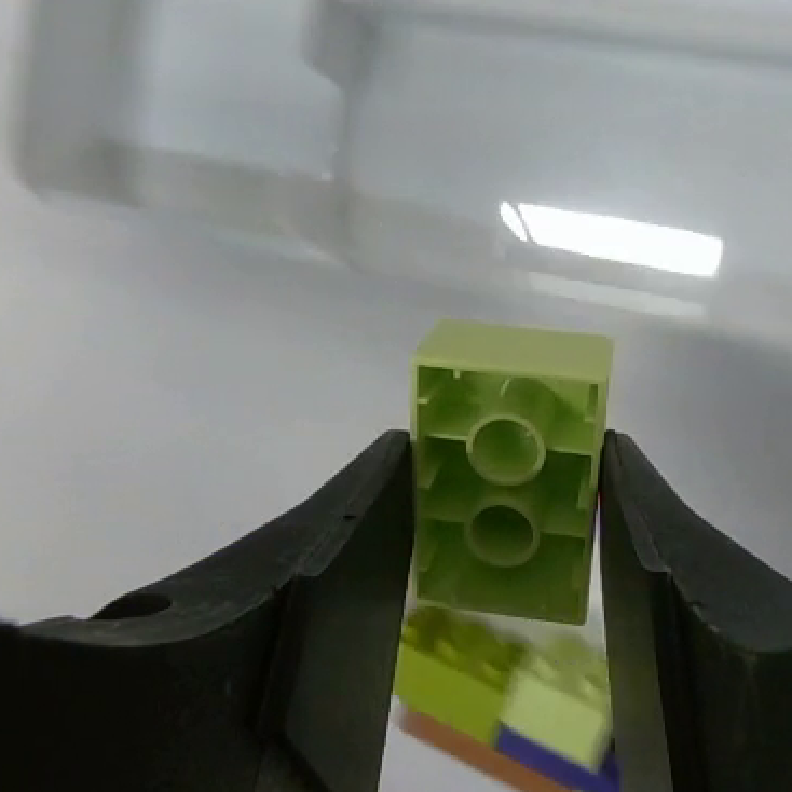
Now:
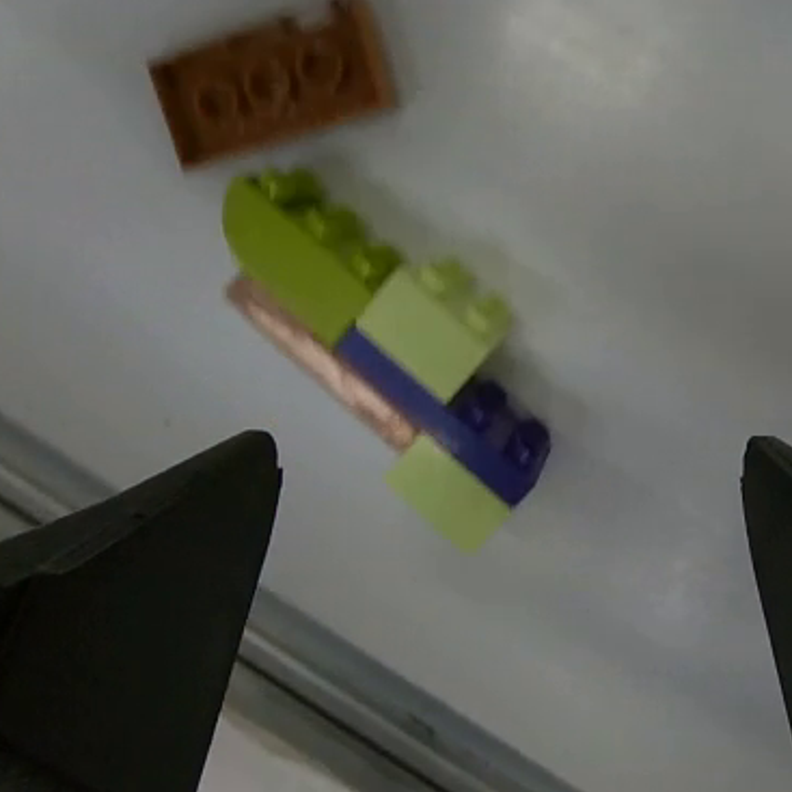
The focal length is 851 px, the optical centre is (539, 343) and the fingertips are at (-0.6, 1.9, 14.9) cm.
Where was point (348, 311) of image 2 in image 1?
[491, 713]
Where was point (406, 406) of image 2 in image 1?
[561, 778]
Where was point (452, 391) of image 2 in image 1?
[592, 756]
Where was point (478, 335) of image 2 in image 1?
[591, 702]
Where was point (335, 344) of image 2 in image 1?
[494, 743]
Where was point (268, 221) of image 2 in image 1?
[416, 662]
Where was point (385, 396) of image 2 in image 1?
[543, 774]
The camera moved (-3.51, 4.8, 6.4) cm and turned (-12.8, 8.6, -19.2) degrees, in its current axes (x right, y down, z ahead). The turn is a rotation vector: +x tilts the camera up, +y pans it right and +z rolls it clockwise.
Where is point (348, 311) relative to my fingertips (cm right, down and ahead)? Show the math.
Same point in image 1: (491, 713)
Lens distortion: small
With the camera's turn undone = (491, 713) rotated by (12.8, -8.6, 19.2) degrees = (285, 459)
Disparity in y = 459 - 311 = 148 px
Pixels from centre = 459 - 343 = 116 px
Depth = (focal length * move down - pixels from centre * move ahead) / disparity = (851 * 4.8 - 116 * 6.4) / 148 = (4084.8 - 742.4) / 148 = 3342.4 / 148 = 22.6 cm
Right of the camera = (x - centre x) * depth / focal length = (348 - 539) * 22.6 / 851 = -5.1 cm
Down from the camera = (y - centre y) * depth / focal length = (311 - 343) * 22.6 / 851 = -0.8 cm
Offset = (right, down, depth) - fingertips = (-5.1, -0.8, 22.6) - (-0.6, 1.9, 14.9) = (-4.5, -2.7, 7.7) cm
Between the fingers? no
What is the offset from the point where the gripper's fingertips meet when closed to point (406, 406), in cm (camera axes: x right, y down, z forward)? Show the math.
Same point in image 1: (561, 778)
Lens distortion: small
With the camera's turn undone = (561, 778) rotated by (12.8, -8.6, 19.2) degrees = (332, 532)
Disparity in y = 532 - 406 = 126 px
Pixels from centre = 532 - 343 = 189 px
Depth = (focal length * move down - pixels from centre * move ahead) / disparity = (851 * 4.8 - 189 * 6.4) / 126 = (4084.8 - 1209.6) / 126 = 2875.2 / 126 = 22.8 cm
Right of the camera = (x - centre x) * depth / focal length = (406 - 539) * 22.8 / 851 = -3.6 cm
Down from the camera = (y - centre y) * depth / focal length = (406 - 343) * 22.8 / 851 = 1.7 cm
Offset = (right, down, depth) - fingertips = (-3.6, 1.7, 22.8) - (-0.6, 1.9, 14.9) = (-3.0, -0.2, 7.9) cm
Between the fingers? no
